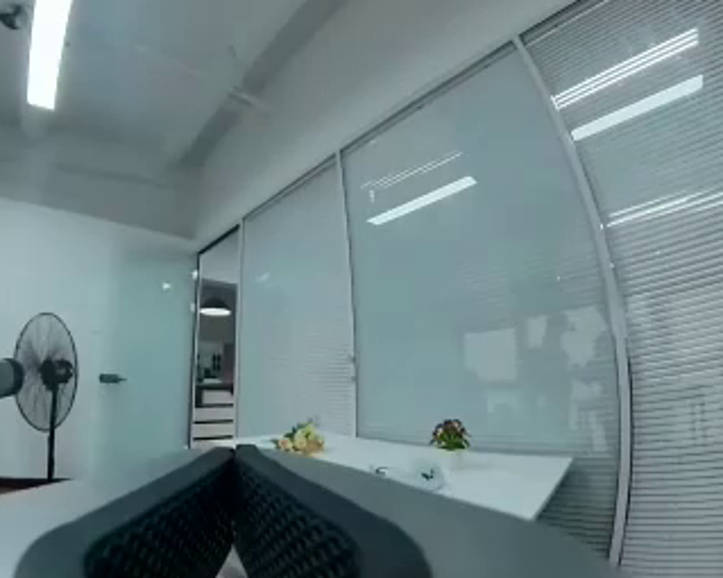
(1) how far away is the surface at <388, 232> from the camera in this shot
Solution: About 1.69 meters
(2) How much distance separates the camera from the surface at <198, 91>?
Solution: About 2.49 meters
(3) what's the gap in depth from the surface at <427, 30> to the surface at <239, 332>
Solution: About 0.84 meters
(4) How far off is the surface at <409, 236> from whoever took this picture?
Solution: About 1.61 meters
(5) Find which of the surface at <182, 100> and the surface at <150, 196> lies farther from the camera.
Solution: The surface at <150, 196>
